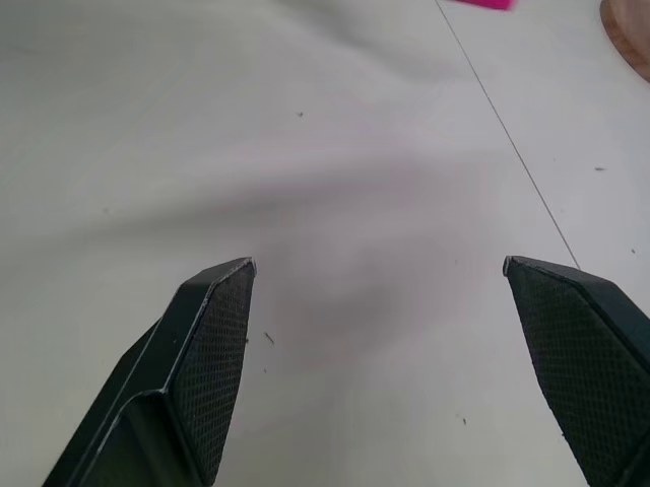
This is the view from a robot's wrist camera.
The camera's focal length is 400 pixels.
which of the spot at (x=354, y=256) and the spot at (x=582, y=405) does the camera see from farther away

Looks like the spot at (x=354, y=256).

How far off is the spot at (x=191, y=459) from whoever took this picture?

I'd estimate 6.3 cm.

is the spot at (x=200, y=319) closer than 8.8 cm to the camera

Yes

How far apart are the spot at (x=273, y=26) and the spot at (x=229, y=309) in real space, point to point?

Roughly 20.2 cm in a straight line.

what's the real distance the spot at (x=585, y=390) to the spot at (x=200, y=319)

Roughly 6.8 cm.

